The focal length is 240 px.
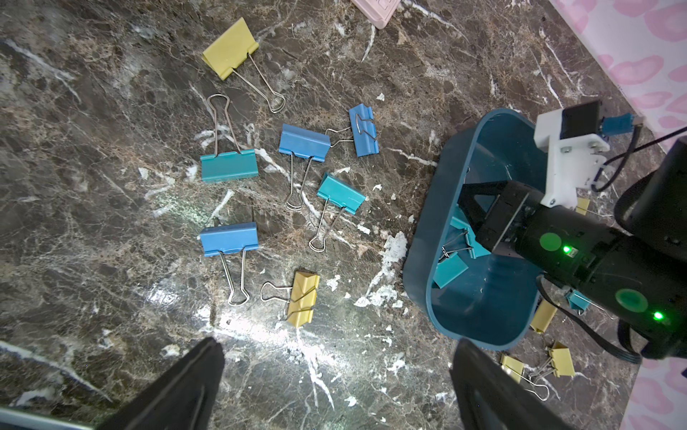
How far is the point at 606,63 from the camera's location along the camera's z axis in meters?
0.42

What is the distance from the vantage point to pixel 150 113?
0.22 metres

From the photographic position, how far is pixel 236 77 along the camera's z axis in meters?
0.24

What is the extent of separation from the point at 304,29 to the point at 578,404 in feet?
2.35

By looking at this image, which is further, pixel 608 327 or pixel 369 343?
pixel 608 327

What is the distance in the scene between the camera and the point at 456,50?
32.1 centimetres

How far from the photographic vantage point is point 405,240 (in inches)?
12.19

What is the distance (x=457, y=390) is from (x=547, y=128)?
0.799ft

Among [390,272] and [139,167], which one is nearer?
[139,167]

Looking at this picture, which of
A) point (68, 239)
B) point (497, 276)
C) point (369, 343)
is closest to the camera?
point (68, 239)

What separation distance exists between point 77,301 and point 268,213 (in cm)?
17.8

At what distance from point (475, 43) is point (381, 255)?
0.30 metres

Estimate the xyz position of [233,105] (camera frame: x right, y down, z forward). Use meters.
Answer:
(-0.103, -0.103, 0.243)

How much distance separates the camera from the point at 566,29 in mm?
381

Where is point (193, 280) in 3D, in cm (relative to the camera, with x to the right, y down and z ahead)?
(-14.1, 6.0, 23.9)

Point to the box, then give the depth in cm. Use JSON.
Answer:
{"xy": [417, 268], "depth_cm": 27.1}

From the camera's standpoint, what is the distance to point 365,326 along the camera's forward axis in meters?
0.30

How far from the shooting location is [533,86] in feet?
1.20
